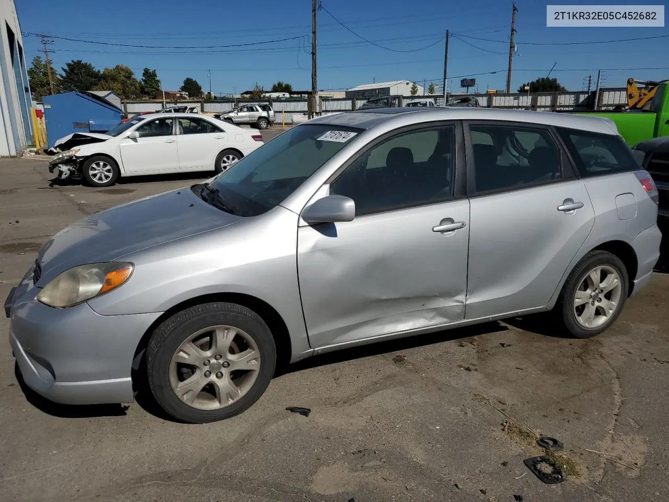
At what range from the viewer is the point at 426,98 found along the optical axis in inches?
1794

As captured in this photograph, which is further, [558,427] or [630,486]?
[558,427]

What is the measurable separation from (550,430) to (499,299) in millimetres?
959

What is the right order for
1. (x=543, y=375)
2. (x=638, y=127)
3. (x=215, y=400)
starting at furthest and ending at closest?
(x=638, y=127) > (x=543, y=375) > (x=215, y=400)

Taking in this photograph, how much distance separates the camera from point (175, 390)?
284 centimetres

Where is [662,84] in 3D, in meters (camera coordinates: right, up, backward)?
(5.09, 2.57, -8.15)

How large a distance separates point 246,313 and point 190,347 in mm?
343

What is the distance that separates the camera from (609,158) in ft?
13.3

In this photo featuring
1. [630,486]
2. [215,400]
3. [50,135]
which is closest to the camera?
[630,486]

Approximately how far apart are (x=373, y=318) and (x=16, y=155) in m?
19.7

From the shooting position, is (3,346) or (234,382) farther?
(3,346)

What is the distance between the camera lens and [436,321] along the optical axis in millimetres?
3480

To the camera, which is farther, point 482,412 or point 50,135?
point 50,135

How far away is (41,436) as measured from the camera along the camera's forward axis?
287cm

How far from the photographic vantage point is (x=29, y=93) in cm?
2677

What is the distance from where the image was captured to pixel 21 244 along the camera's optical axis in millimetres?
6789

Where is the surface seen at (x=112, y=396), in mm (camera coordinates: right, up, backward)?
(-1164, -759, -2752)

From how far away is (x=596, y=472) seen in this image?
8.59ft

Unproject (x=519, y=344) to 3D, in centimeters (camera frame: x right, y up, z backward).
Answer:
(143, -73, -407)

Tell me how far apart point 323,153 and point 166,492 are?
212 centimetres

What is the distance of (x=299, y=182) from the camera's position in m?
3.22

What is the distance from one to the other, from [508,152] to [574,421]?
181 cm

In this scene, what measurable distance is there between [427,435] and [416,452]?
0.17m
